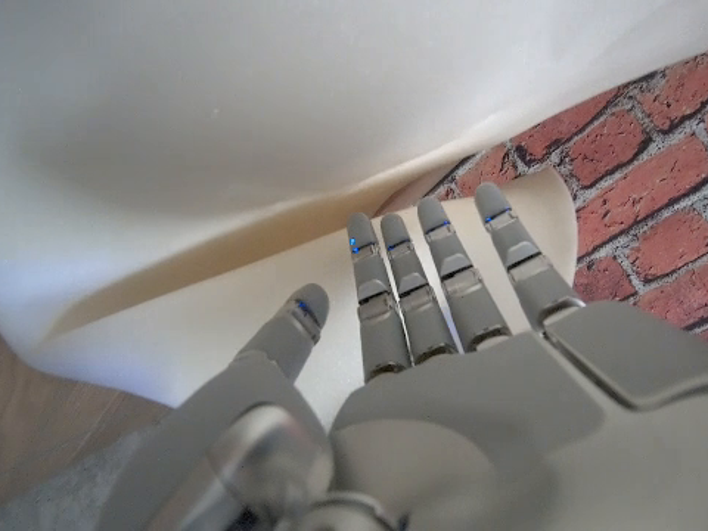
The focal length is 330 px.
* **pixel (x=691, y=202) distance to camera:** 14.1 in
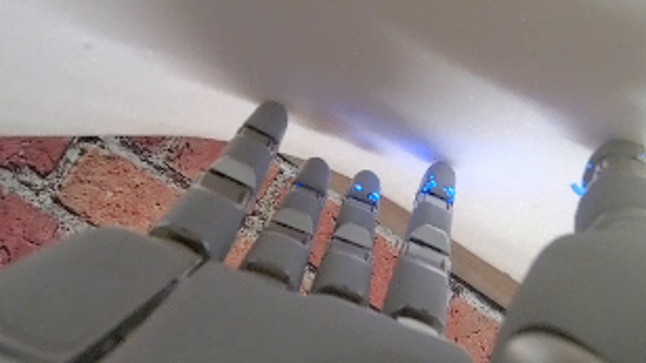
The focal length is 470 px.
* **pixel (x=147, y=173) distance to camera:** 16.5 in
